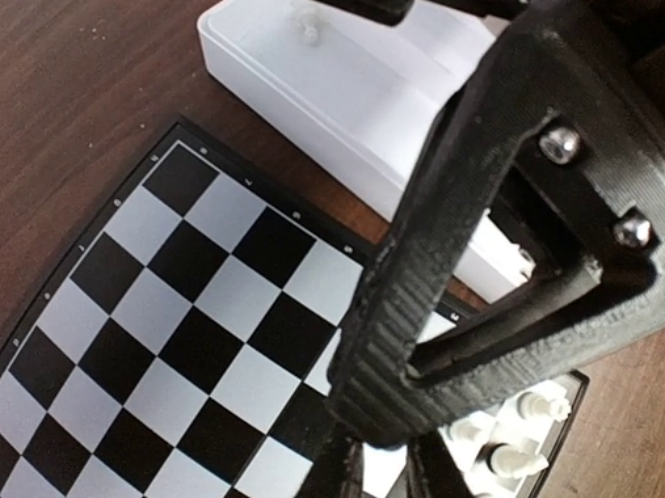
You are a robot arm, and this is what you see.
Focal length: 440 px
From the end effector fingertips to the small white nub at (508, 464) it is 5.5 inches.
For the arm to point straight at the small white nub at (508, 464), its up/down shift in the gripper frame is 4.5 inches down.
